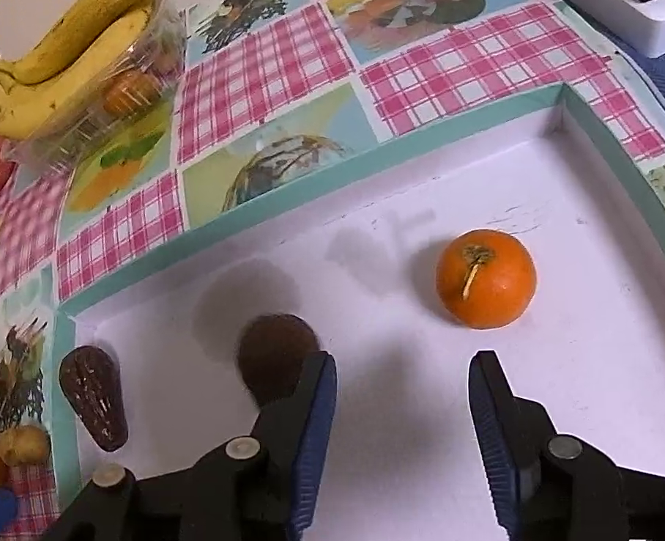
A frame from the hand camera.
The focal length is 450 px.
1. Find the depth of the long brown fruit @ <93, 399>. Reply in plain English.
About 20.1 centimetres from the camera.
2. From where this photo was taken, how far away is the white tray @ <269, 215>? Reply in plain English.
20.7 centimetres or so.
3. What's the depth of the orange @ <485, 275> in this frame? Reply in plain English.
The camera is 14.4 centimetres from the orange @ <485, 275>.
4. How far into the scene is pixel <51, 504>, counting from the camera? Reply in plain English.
Its depth is about 21.8 centimetres.
